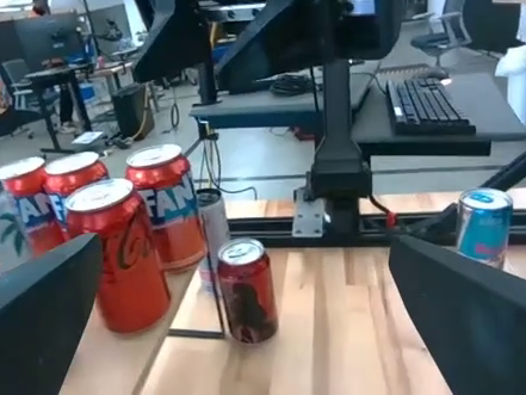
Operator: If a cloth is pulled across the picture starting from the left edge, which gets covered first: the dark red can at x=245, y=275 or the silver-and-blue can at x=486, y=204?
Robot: The dark red can.
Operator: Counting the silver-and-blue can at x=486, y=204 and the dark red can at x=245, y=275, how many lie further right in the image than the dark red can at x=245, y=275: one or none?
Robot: One.
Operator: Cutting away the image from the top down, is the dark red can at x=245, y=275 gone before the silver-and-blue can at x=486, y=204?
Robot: No.
